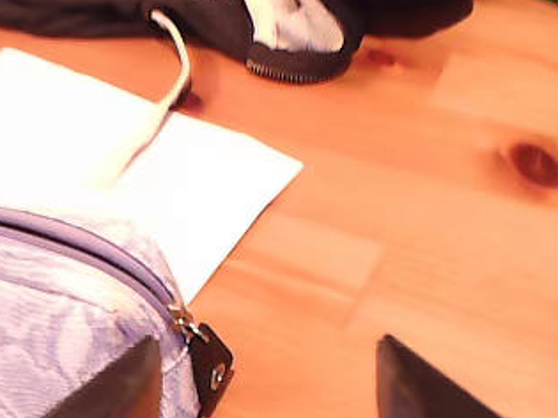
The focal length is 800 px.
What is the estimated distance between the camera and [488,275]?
1.090ft

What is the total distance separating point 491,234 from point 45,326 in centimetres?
19.3

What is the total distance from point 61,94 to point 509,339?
0.878ft

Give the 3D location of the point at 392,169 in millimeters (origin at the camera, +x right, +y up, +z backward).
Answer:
(53, 19, -377)

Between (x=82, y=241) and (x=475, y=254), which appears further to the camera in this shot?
(x=475, y=254)

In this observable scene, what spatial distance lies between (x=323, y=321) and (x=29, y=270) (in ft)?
0.415

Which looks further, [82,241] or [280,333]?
[280,333]

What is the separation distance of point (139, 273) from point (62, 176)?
15.3 cm

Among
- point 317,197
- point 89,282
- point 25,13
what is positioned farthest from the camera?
point 25,13

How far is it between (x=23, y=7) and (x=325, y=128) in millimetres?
211

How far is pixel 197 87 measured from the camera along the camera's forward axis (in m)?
0.430

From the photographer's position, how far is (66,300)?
0.242 metres

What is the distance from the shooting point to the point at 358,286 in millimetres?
334

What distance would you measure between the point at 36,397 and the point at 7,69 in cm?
25.3

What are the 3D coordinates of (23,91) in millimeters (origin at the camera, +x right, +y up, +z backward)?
(-142, 65, -440)

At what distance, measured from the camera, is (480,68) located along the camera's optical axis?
0.420 m

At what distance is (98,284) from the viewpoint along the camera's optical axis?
24.4 centimetres

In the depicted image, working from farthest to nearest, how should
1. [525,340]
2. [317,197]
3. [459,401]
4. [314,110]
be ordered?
1. [314,110]
2. [317,197]
3. [525,340]
4. [459,401]

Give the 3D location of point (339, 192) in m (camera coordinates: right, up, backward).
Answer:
(0.028, 0.008, -0.370)

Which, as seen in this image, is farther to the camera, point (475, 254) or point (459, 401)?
point (475, 254)

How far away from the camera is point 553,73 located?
0.411m

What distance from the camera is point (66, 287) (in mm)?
242

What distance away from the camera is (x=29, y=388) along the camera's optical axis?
0.852 feet
